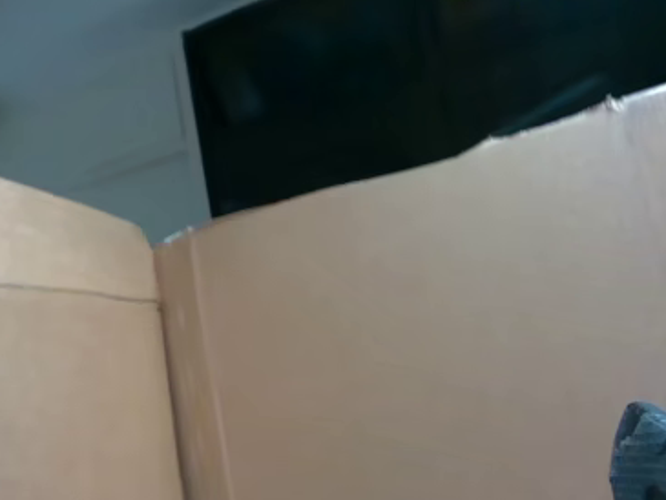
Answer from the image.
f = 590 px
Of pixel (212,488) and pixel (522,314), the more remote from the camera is pixel (212,488).
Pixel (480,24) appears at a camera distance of 2.44 metres.
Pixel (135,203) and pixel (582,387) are 2.46 metres apart.
